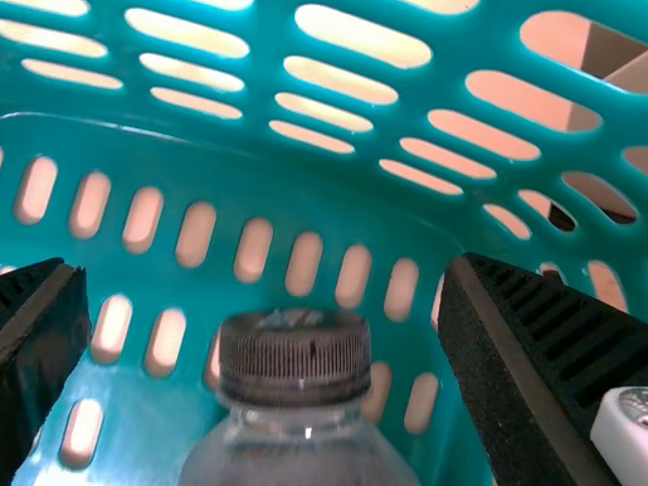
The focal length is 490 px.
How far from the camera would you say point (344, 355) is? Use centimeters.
~11.9 cm
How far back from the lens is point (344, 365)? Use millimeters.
~119 mm
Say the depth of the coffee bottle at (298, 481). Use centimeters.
~11.1 cm
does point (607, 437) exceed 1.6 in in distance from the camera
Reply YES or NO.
YES
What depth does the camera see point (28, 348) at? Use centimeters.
~8.5 cm
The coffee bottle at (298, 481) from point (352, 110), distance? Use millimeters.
~86 mm
